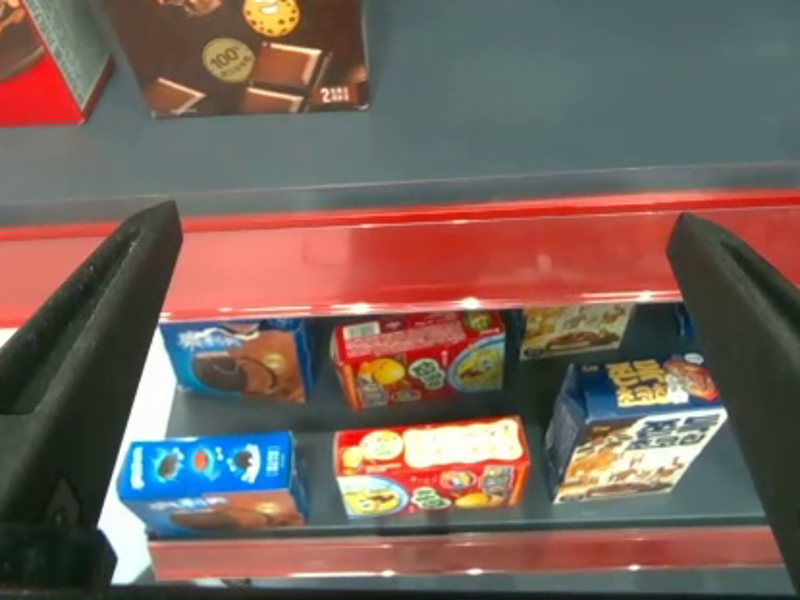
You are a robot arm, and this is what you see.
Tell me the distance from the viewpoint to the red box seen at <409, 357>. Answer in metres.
0.525 m
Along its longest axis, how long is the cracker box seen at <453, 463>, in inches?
5.6 in
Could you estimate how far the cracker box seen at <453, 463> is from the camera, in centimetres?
45.8 cm
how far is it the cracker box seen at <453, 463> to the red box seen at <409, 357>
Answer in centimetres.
9.9 cm
